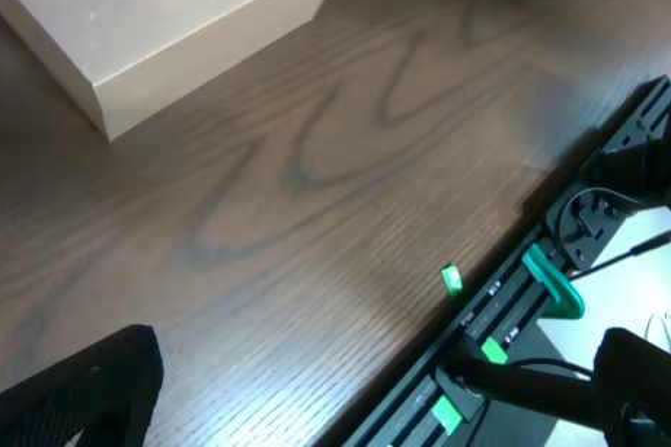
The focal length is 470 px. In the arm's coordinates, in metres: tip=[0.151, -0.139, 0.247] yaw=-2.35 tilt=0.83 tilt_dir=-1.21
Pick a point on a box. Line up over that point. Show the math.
Box: at (141, 5)
Spot straight below the gripper: (214, 327)
Gap right in the picture ≈ -0.066 m
Gap up in the picture ≈ 0.164 m
Picture right, in the arm's axes = (cos(yaw), sin(yaw)) = (cos(-2.35), sin(-2.35)) = (-0.703, -0.711)
Picture up, in the arm's axes = (-sin(yaw), cos(yaw)) = (0.711, -0.703)
Move = gap right * picture right + gap up * picture up = -0.066 * (-0.703, -0.711) + 0.164 * (0.711, -0.703) = (0.163, -0.068) m
Goal = tip + move = (0.151, -0.139) + (0.163, -0.068) = (0.314, -0.207) m
Length of the move = sqrt(0.163^2 + (-0.068)^2) = 0.177 m
Already lined up (within 0.02 m)? 0.177 >= 0.02, so no
